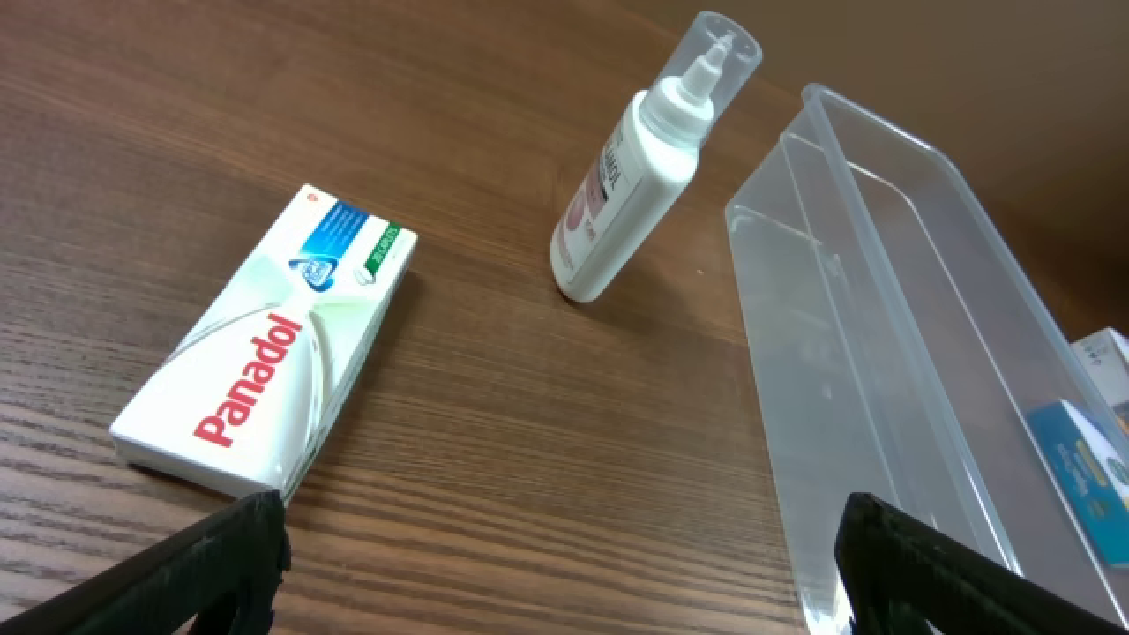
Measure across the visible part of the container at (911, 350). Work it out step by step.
Physical span ≈ 15.9 cm
Edge pixels: (760, 393), (1061, 336)
Span in the image = √((1061 − 760)² + (393 − 336)²) = 306 px
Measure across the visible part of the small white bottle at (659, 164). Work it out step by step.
Physical span ≈ 3.9 cm
Edge pixels: (612, 136), (689, 182)
Span in the image = √((689 − 612)² + (182 − 136)²) = 90 px
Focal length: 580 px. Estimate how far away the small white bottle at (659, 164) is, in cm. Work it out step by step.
Depth = focal length × physical span / span in the image = 580 × 3.9 / 90 = 25.1 cm
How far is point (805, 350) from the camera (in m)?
0.29
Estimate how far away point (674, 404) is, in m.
0.29
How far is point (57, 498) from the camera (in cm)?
16.7
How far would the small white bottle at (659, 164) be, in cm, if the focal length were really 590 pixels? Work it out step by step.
Depth = focal length × physical span / span in the image = 590 × 3.9 / 90 = 25.6 cm
